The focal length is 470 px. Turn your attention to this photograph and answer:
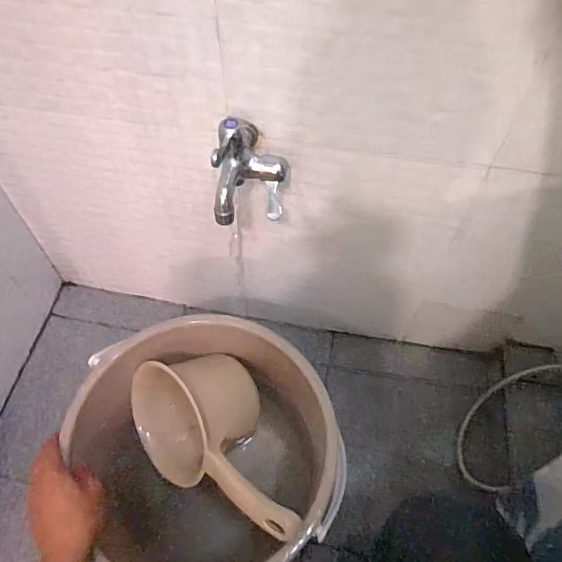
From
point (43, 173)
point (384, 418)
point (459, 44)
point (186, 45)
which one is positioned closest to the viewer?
point (459, 44)

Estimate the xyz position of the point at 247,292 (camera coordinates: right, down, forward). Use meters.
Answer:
(-0.057, 0.021, 0.788)

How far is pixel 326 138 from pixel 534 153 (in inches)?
8.53

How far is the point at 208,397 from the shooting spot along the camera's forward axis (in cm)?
53.9

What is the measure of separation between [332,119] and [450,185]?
0.524 ft

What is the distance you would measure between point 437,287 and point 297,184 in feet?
0.918

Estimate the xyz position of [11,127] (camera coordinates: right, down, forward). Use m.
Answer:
(-0.355, -0.202, 0.616)

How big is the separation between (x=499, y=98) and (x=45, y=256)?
73.7 cm

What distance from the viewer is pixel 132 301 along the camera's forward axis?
88.2cm

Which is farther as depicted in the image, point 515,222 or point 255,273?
point 255,273

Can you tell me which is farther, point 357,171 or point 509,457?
point 509,457

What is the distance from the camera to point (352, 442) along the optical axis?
790 mm

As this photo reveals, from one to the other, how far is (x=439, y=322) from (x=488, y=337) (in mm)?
85

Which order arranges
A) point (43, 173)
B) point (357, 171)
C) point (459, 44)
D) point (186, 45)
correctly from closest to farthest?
point (459, 44) < point (186, 45) < point (357, 171) < point (43, 173)

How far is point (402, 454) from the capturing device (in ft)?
2.531

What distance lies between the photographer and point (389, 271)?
27.50 inches

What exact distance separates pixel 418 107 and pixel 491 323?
416 millimetres

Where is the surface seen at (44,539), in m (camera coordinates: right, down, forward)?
(-0.219, 0.240, 0.417)

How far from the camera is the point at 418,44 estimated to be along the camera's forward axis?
1.402 feet

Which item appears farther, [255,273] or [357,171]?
[255,273]

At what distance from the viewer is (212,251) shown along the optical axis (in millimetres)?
723

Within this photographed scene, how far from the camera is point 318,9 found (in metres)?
0.420

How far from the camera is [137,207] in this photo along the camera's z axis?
69.2cm
